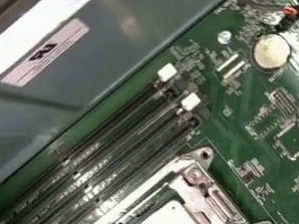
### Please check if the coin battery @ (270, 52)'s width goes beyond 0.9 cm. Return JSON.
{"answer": true}

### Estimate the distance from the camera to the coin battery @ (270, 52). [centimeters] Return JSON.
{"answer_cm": 22.4}

